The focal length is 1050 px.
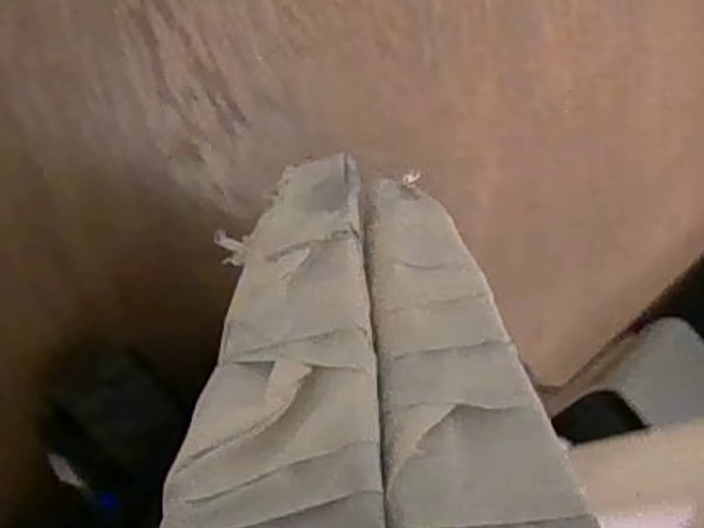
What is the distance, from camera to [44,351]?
2.343 ft

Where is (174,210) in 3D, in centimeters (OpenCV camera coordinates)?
(-13.2, -4.0, 76.9)

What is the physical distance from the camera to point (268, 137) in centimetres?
81.7

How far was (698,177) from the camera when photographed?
4.027ft

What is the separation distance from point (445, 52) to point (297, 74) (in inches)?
6.76

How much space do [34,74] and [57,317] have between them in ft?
0.56

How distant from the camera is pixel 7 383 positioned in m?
0.70

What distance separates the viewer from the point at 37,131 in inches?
26.38

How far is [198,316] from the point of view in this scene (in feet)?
2.64

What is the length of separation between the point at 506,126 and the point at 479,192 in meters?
0.07

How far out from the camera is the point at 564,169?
1078mm

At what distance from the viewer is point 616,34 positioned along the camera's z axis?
1.09m

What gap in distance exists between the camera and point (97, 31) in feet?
2.24

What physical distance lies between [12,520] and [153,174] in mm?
268

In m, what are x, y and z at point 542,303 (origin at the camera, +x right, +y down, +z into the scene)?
(0.193, 0.040, 1.095)

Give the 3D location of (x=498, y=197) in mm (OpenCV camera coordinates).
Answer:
(140, -65, 1025)
